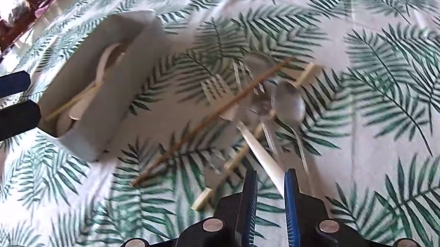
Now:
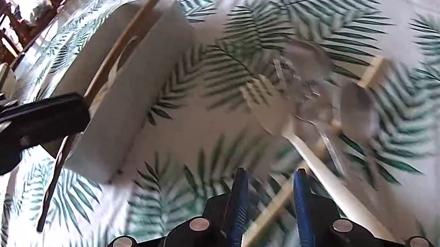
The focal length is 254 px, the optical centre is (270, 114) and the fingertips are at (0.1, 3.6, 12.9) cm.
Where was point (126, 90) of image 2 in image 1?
[112, 87]
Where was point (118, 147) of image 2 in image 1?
[104, 132]
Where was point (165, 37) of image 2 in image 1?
[146, 46]
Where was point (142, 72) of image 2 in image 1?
[128, 72]
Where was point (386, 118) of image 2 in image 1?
[312, 108]
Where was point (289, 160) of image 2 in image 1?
[238, 139]
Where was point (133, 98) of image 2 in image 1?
[118, 94]
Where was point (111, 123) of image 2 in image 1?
[98, 113]
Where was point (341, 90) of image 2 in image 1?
[277, 88]
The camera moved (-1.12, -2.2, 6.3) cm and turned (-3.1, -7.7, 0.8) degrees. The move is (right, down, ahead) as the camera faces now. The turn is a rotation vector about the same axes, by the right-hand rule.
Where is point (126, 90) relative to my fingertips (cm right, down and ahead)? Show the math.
Match in image 1: (112, 87)
Lens distortion: too large to triangulate
Depth by eye ~ 19.6 cm
Right of the camera ~ -12.6 cm
Down from the camera ~ -2.2 cm
From the fingertips = (right, down, depth) - fingertips = (-12.6, -2.2, 19.6) - (0.1, 3.6, 12.9) = (-12.7, -5.8, 6.7) cm
Is that point where the fingertips would close? no
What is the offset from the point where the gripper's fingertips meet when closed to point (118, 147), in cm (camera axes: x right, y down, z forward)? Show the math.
Match in image 1: (104, 132)
Lens distortion: too large to triangulate
Depth by eye ~ 19.6 cm
Right of the camera ~ -13.6 cm
Down from the camera ~ 2.9 cm
From the fingertips = (right, down, depth) - fingertips = (-13.6, 2.9, 19.6) - (0.1, 3.6, 12.9) = (-13.7, -0.7, 6.7) cm
Is that point where the fingertips would close? no
